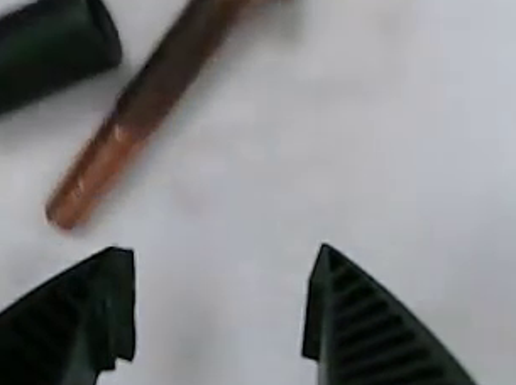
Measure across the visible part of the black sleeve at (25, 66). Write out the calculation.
Physical size ≈ 1.7 cm
Opposite edges: (3, 16), (40, 99)
Size in pixels = √((40 − 3)² + (99 − 16)²) = 91 px
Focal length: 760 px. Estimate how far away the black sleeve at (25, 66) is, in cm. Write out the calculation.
Depth = focal length × physical size / size in pixels = 760 × 1.7 / 91 = 14.2 cm
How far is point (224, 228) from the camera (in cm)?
16.6
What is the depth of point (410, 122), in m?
0.15
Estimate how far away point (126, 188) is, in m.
0.17
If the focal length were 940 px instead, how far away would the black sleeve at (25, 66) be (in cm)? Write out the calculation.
Depth = focal length × physical size / size in pixels = 940 × 1.7 / 91 = 17.6 cm
